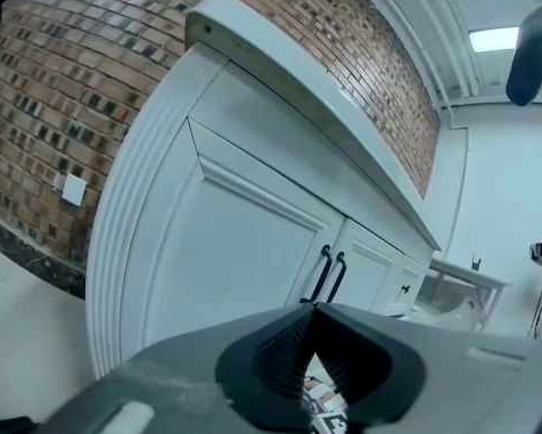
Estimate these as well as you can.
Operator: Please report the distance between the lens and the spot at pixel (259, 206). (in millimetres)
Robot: I'd estimate 231 mm.
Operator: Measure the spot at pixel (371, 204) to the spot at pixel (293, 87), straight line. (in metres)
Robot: It's about 0.263 m.
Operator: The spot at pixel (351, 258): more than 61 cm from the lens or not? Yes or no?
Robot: no
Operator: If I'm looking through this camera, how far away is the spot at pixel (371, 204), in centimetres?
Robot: It's about 31.1 cm away.
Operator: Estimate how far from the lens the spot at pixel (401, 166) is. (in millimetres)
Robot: Close to 270 mm.
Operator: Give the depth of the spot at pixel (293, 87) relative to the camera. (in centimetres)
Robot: The spot at pixel (293, 87) sits about 17.8 cm away.
